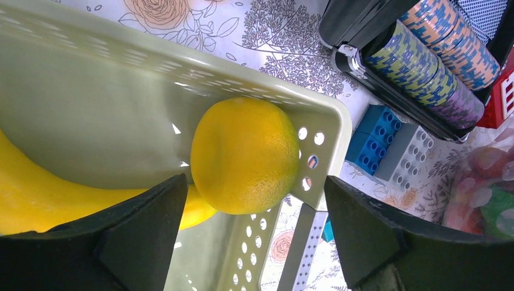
Input: Any idea how wide the round yellow fruit at <245, 148> is?
Output: 6.5 cm
Input: farther from camera: the light green basket or the yellow banana at <45, 201>?
Output: The light green basket
Input: Please determine how far apart the round yellow fruit at <245, 148> and the light green basket at <110, 91> are.
Output: 9.5 cm
